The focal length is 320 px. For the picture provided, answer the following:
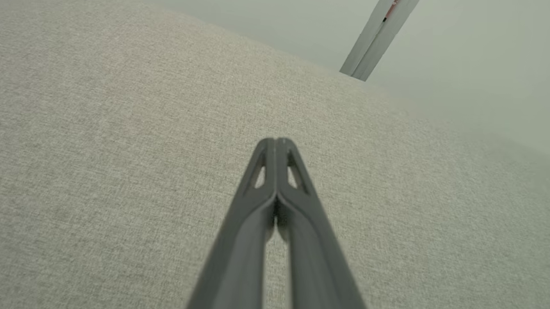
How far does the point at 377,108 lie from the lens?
39.3cm

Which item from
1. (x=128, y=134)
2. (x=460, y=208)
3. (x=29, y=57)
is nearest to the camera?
(x=128, y=134)

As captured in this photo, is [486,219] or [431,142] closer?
[486,219]

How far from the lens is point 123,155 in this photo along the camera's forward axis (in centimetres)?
20.7

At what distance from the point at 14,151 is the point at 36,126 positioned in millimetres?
24

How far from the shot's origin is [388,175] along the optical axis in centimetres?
29.2

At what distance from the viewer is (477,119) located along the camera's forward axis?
834mm

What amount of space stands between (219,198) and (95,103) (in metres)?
0.122

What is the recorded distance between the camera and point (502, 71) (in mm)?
744

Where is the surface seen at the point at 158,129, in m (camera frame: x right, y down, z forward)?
(-0.088, -0.019, 0.233)

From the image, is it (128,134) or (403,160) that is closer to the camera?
(128,134)

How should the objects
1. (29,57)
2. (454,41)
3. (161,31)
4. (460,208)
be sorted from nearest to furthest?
(29,57), (460,208), (161,31), (454,41)

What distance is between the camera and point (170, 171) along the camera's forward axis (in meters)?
0.212

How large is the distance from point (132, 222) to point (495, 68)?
86.5 centimetres

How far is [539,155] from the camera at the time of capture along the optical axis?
52.1 centimetres

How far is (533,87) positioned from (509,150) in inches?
17.38

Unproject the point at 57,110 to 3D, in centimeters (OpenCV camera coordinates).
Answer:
(-15.4, -3.1, 21.3)

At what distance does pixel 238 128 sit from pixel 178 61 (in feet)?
0.351

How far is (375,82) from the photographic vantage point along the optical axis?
2.575ft

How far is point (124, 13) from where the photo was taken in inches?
13.80

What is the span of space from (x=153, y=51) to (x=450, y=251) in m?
0.323

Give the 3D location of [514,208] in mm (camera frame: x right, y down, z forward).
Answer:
(255, 57, 336)
